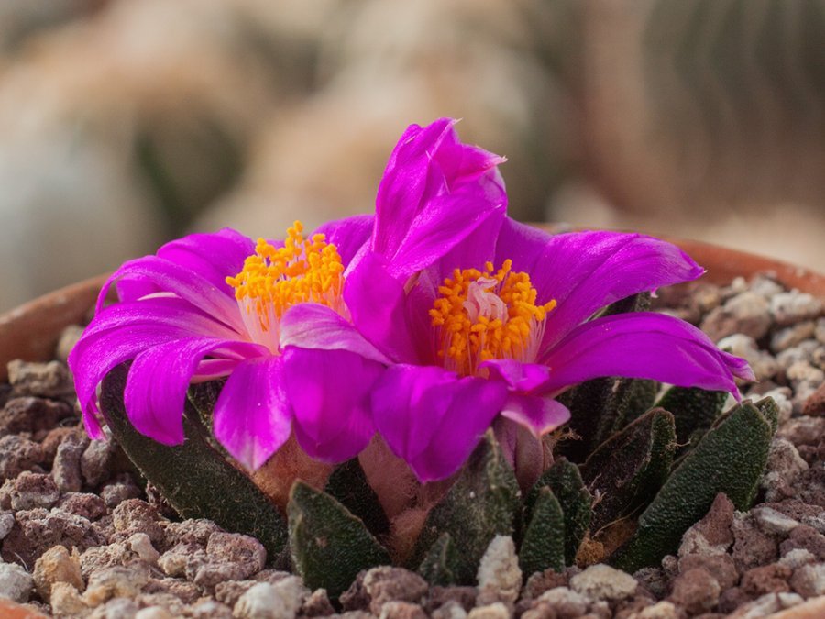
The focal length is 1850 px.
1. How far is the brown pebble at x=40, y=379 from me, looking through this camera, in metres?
0.241 metres.
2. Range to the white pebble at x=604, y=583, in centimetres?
18.5 centimetres.
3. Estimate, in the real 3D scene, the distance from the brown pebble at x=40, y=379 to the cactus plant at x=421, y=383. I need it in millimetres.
78 millimetres.
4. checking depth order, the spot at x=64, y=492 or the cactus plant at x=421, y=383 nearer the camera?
The cactus plant at x=421, y=383.
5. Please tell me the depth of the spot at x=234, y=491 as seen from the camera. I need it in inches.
7.8 inches.
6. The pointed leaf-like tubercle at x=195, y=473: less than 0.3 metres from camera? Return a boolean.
True
